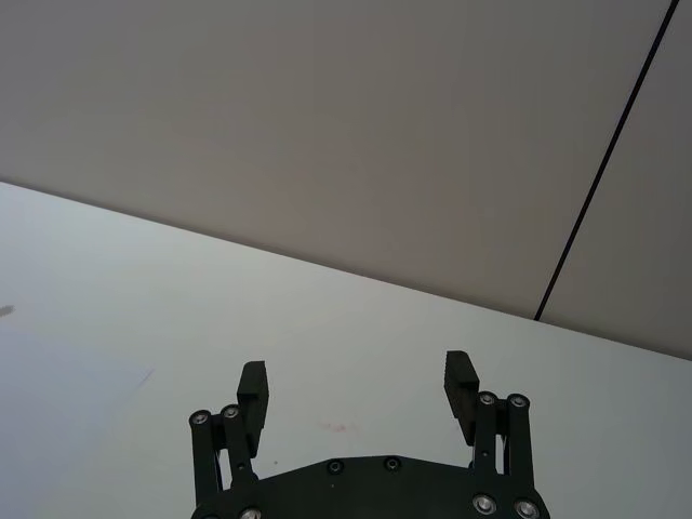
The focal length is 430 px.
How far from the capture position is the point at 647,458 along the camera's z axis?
0.31 metres

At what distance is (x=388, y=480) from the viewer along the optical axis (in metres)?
0.10

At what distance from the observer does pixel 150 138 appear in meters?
0.45

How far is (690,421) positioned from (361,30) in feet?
1.34

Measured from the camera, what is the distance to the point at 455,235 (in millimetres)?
405

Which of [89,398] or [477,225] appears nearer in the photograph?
[89,398]

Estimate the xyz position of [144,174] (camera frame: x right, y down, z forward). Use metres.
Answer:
(-0.225, -0.096, 0.479)

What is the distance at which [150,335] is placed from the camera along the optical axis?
0.35m

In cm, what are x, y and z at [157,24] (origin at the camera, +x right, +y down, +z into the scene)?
(-16.9, -21.5, 38.4)

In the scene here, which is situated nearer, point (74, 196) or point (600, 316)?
point (600, 316)

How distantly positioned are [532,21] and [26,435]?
17.34 inches

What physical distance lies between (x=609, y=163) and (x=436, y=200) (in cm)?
13.9

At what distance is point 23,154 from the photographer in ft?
1.69

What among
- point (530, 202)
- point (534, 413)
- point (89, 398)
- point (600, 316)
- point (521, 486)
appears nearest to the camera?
point (521, 486)

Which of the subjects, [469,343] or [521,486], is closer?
[521,486]

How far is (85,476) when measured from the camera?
0.26 metres

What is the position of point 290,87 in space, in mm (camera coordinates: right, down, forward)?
(-47, -154, 378)

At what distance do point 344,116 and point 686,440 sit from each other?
1.239ft

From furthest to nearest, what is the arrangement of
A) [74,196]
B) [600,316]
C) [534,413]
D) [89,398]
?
[74,196] → [600,316] → [534,413] → [89,398]

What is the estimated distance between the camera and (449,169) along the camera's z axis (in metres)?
0.37

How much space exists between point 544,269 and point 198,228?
37.3 cm

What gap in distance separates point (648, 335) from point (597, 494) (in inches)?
7.30

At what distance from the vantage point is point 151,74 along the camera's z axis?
41.2 centimetres
